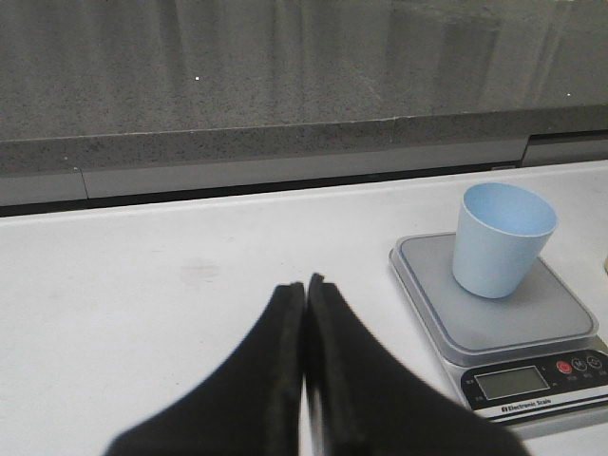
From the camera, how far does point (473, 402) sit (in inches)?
14.04

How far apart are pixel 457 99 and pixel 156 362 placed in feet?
1.606

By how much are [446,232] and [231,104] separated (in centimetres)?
30.4

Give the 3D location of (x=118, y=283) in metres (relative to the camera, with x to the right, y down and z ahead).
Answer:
(-0.186, 0.076, 0.466)

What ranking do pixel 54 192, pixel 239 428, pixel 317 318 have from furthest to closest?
pixel 54 192
pixel 317 318
pixel 239 428

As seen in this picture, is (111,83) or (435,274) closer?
(435,274)

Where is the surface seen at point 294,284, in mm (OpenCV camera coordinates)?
(-3, 22, 130)

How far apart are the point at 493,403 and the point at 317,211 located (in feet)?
0.956

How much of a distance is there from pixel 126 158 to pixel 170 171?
5.6 cm

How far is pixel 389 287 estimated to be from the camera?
47.6 cm

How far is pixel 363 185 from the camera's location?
62.7 centimetres

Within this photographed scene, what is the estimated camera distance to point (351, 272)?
0.492 m

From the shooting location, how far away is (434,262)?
1.503 ft

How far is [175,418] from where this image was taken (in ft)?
0.206

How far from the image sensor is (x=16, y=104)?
0.560 m

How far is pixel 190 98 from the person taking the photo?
1.962ft

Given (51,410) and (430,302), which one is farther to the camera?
(430,302)

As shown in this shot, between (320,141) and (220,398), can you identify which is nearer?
(220,398)

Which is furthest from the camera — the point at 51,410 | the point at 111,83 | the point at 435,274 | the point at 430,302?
the point at 111,83

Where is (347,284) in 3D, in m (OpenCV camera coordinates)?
(0.044, 0.080, 0.477)

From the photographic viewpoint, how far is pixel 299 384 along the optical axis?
0.088 meters

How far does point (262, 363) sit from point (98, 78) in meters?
0.653

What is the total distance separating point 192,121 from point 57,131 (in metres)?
0.143
